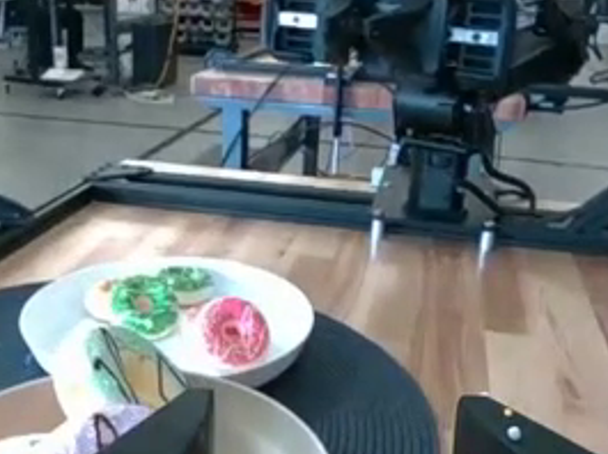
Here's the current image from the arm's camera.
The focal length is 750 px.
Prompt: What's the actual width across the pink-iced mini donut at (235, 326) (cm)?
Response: I'd put it at 4.0 cm.

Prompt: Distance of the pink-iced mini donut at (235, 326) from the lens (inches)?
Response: 18.8 in from the camera.

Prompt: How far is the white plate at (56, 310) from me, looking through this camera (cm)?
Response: The white plate at (56, 310) sits about 52.5 cm away.

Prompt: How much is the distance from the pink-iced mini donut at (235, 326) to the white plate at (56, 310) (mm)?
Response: Approximately 138 mm.

